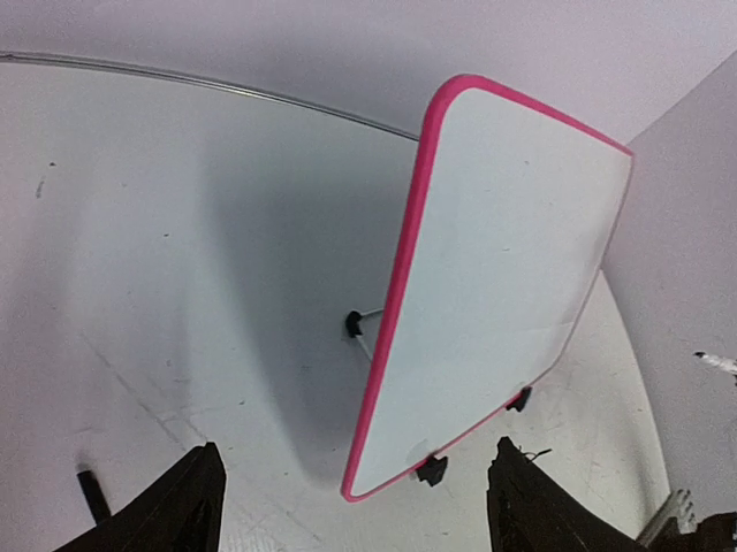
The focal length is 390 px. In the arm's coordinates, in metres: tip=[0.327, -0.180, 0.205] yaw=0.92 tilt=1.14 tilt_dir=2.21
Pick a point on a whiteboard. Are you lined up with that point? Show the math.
Whiteboard: pixel (518, 189)
Spot straight below the gripper: (210, 484)
Gap right in the image ≈ 0.094 m
Gap up in the image ≈ 0.143 m
Image right, in the arm's axes = (cos(yaw), sin(yaw)) = (cos(0.92), sin(0.92)) = (0.606, 0.796)
Image up, in the arm's axes = (-sin(yaw), cos(yaw)) = (-0.796, 0.606)
Move = gap right × image right + gap up × image up = 0.094 × (0.606, 0.796) + 0.143 × (-0.796, 0.606) = (-0.057, 0.161) m
Goal = tip + move = (0.327, -0.180) + (-0.057, 0.161) = (0.270, -0.019) m
Length of the move = √((-0.057)² + 0.161²) = 0.171 m
Lined up (within 0.02 m)? 0.171 ≥ 0.02, so no
